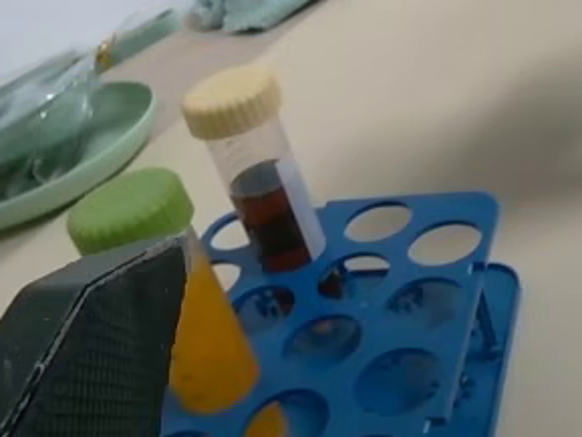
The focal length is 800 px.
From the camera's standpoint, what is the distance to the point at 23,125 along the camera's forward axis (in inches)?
21.95

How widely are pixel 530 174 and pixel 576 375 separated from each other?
0.448 feet

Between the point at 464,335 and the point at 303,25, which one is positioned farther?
the point at 303,25

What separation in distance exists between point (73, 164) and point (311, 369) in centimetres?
37.5

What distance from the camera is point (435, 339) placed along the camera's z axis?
0.244 meters

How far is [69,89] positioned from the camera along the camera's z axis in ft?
1.891

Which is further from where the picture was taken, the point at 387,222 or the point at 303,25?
the point at 303,25

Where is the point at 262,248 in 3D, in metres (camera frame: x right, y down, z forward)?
(-0.010, 0.011, 0.302)

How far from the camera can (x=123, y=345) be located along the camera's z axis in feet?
0.271

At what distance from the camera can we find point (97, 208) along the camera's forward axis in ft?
0.745

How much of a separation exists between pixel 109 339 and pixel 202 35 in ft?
2.476

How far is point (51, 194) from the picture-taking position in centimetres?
54.1

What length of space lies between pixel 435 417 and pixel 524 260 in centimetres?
12.9

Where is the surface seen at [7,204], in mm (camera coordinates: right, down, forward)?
(-180, -10, 534)

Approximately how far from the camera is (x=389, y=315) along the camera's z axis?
0.863ft

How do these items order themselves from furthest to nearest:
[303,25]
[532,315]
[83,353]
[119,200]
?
[303,25] > [532,315] > [119,200] > [83,353]

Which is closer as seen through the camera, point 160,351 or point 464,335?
point 160,351

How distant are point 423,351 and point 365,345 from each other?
20 millimetres

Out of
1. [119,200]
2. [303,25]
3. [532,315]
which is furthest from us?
[303,25]

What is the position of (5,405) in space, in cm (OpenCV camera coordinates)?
(-2.2, 1.5, 6.6)

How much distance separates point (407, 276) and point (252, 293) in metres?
0.062

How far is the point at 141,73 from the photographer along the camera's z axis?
0.767 metres

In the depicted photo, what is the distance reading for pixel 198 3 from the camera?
0.832 m
